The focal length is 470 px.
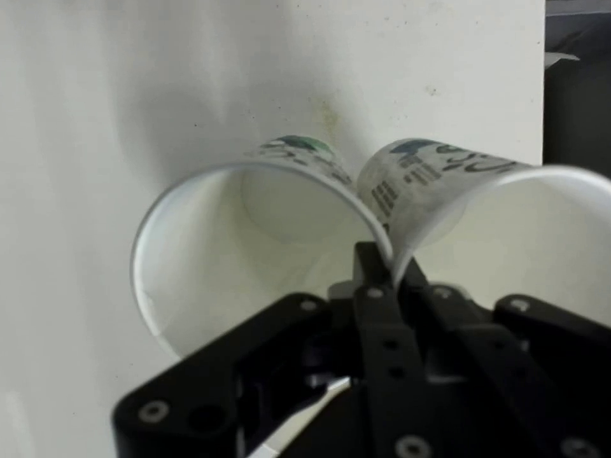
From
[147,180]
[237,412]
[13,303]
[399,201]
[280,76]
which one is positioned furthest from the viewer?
[13,303]

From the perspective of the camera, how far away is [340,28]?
37.5cm

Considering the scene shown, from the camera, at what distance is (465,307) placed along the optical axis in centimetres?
12.3

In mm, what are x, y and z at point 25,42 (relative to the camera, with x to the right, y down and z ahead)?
(-240, -160, 396)

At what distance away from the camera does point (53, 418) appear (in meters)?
0.487

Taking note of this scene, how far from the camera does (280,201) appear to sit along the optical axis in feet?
0.879

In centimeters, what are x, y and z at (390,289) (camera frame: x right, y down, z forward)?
(2.4, 1.7, 13.2)

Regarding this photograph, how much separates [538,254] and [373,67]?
0.232 meters

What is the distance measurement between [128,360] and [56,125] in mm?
235

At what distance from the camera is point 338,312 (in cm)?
12.7

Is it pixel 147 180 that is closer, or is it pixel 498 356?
pixel 498 356

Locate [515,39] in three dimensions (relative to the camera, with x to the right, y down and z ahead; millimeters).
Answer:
(163, -148, 368)

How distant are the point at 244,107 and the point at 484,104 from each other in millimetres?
197

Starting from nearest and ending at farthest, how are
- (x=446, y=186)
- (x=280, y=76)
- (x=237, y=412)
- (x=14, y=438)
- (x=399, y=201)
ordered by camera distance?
1. (x=237, y=412)
2. (x=446, y=186)
3. (x=399, y=201)
4. (x=280, y=76)
5. (x=14, y=438)

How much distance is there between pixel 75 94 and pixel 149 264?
301mm

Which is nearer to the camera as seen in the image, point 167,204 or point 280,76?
point 167,204

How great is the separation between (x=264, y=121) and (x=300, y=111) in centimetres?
3.2

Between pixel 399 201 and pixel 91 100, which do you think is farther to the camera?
pixel 91 100

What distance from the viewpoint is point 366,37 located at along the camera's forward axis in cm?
37.5

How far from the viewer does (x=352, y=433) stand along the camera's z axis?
82 millimetres

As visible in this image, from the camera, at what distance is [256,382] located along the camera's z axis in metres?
0.099

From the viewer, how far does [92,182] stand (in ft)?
1.388

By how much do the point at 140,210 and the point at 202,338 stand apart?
274 mm
